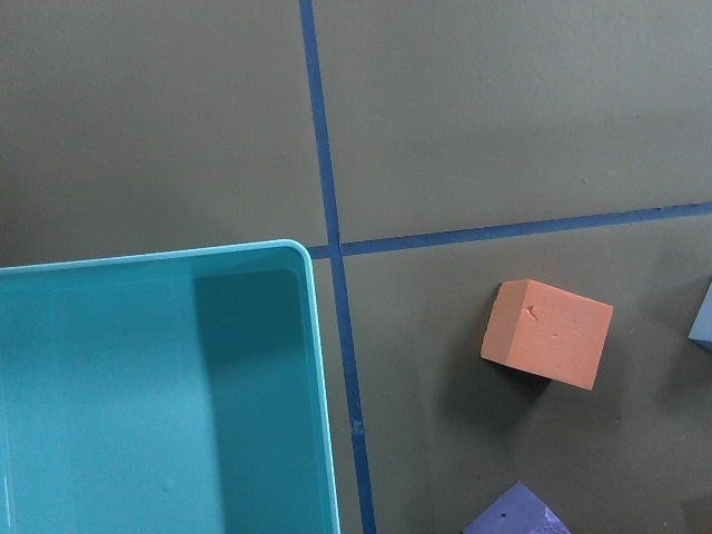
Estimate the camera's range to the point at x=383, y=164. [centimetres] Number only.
41

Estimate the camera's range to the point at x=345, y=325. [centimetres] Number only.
40

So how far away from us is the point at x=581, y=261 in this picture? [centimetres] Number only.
42

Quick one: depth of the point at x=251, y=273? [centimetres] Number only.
39

